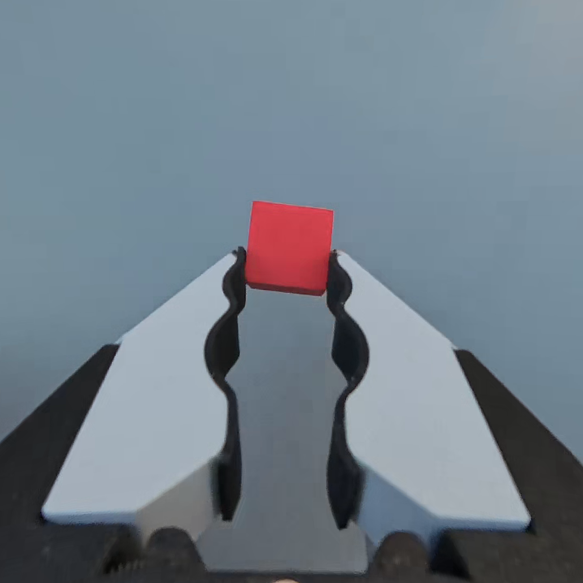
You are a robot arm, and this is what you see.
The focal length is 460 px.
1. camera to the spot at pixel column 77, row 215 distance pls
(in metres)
Looks like 0.270 metres.
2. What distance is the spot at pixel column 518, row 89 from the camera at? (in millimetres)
It's roughly 264 millimetres from the lens.
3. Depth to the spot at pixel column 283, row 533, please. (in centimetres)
That's 21.1 centimetres.
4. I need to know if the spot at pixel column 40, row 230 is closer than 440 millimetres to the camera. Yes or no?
Yes.
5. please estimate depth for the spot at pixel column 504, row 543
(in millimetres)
60 millimetres from the camera.
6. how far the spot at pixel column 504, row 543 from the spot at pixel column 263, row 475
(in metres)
My estimate is 0.174 metres.
